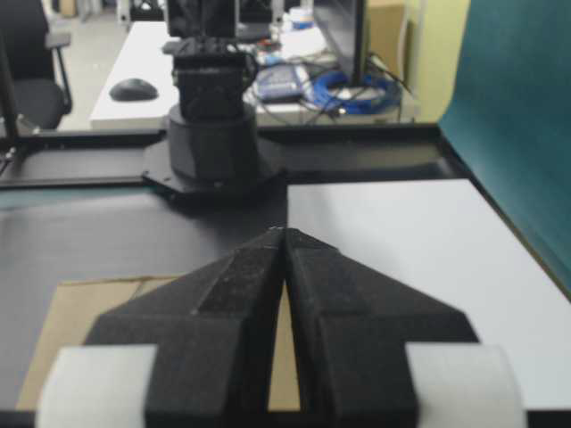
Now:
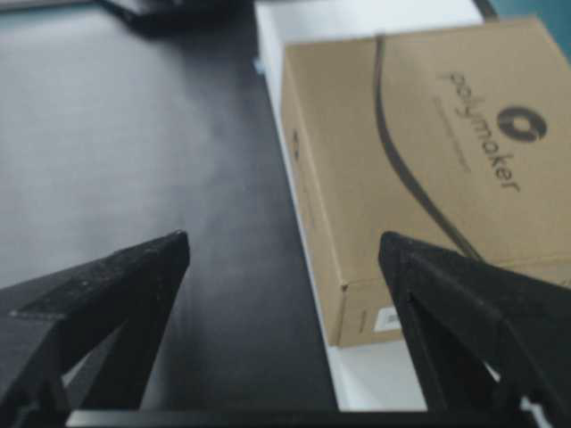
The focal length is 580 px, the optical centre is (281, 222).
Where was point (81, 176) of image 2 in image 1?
hidden
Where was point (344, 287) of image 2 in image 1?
hidden
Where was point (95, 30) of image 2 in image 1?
[141, 205]
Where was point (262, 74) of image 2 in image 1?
hidden
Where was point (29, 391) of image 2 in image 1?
on the gripper
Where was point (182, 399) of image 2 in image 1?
out of view
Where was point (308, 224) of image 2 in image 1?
hidden
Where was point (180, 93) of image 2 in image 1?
[213, 255]
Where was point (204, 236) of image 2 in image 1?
hidden
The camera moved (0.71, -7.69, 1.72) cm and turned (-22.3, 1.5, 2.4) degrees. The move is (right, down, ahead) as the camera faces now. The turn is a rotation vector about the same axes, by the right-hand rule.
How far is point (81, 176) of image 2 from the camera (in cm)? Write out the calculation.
Match in image 1: hidden, so can't triangulate
Depth by eye ≈ 54.8 cm
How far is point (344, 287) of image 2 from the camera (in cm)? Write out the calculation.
Match in image 1: hidden, so can't triangulate
Depth by eye ≈ 32.4 cm
